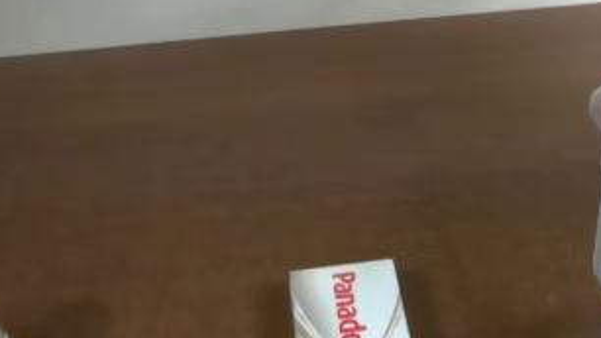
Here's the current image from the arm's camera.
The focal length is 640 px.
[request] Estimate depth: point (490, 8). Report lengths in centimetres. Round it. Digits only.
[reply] 60
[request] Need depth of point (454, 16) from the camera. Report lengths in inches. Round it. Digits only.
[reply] 24
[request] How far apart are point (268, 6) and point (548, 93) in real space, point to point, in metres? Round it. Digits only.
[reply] 0.27
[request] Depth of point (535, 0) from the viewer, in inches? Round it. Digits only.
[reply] 24
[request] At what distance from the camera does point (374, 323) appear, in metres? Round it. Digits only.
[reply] 0.28
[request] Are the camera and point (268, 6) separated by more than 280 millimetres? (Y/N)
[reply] Y
